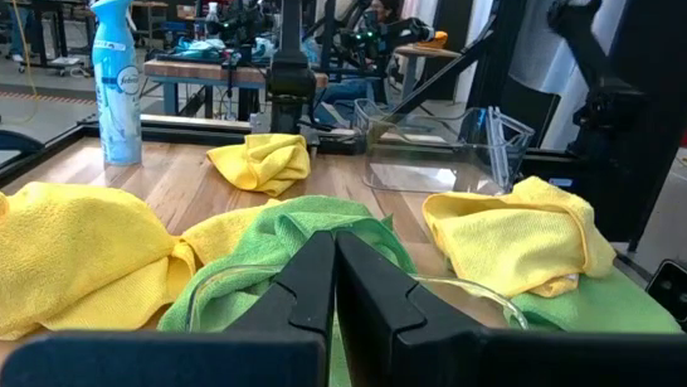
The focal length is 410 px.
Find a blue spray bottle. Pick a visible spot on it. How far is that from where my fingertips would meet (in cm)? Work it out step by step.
Where the fingertips would meet: pixel (337, 252), depth: about 11.0 cm
Blue spray bottle: pixel (120, 77), depth: about 58.0 cm
Forward = object depth - fingertip depth = 58.0 - 11.0 = 47.0 cm
Right of the fingertips: about -26.7 cm
Down from the fingertips: about -16.7 cm
Straight-line distance = sqrt(forward^2 + right^2 + down^2) = sqrt(47.0^2 + (-26.7)^2 + (-16.7)^2) = 56.6 cm
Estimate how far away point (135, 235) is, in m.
0.38
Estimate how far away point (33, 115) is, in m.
3.55
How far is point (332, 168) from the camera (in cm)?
69.4
